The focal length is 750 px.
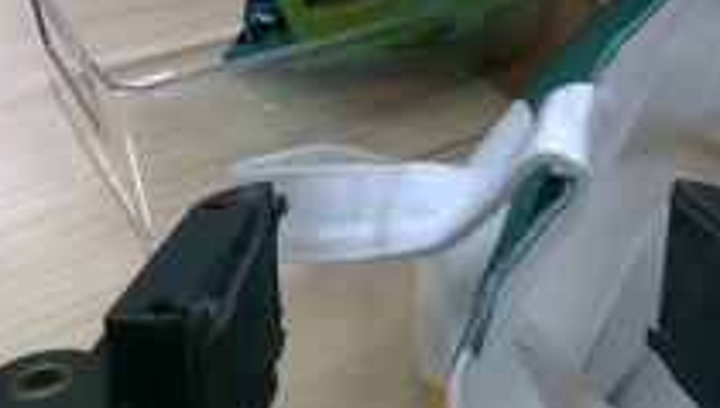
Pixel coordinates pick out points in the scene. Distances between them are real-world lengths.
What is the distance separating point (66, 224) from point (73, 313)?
0.154ft

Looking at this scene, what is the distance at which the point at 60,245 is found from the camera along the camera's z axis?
0.29 metres

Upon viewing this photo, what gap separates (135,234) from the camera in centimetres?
29.6

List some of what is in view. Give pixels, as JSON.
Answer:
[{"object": "clear plastic tray", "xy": [101, 60]}]

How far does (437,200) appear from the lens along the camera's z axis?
167mm

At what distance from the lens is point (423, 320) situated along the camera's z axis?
21.8 cm

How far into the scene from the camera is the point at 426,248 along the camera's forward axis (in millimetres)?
163

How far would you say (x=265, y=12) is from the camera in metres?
0.38

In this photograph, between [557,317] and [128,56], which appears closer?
[557,317]

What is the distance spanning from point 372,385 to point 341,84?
0.17 meters

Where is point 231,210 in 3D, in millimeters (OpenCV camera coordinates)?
(-16, 1, 98)

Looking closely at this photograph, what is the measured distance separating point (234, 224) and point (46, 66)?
332 millimetres

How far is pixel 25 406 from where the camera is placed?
0.06 m

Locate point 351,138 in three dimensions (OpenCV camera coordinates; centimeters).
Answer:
(-0.3, -3.0, 34.7)

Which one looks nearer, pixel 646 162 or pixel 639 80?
pixel 639 80

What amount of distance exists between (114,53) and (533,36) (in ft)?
0.71

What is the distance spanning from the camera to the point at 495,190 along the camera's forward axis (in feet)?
0.48

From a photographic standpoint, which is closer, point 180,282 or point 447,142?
point 180,282
